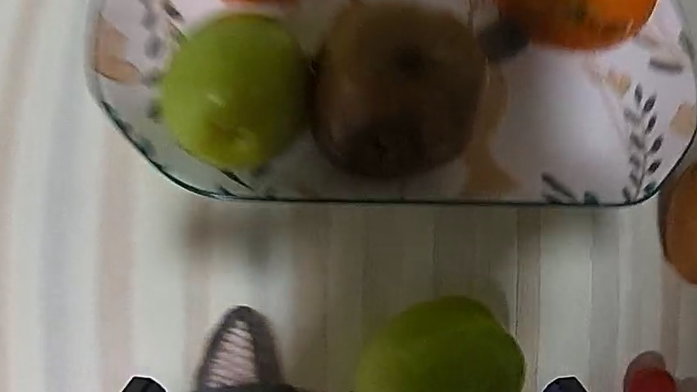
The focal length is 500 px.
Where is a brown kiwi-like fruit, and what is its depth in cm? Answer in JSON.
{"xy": [400, 69], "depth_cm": 13.6}
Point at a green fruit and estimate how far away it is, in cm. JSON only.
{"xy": [441, 373], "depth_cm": 15.5}
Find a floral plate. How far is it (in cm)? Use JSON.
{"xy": [569, 128], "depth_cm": 20.9}
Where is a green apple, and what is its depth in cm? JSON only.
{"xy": [236, 80], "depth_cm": 14.2}
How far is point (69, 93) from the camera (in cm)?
19.6
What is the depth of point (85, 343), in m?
0.190
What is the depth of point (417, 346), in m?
0.160
